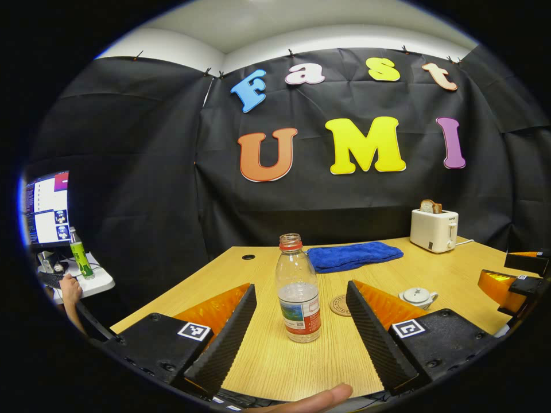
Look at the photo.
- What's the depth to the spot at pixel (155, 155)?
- 25.5 in
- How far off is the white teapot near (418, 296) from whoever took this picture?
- 7.9 in
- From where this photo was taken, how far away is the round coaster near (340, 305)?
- 12.4 in
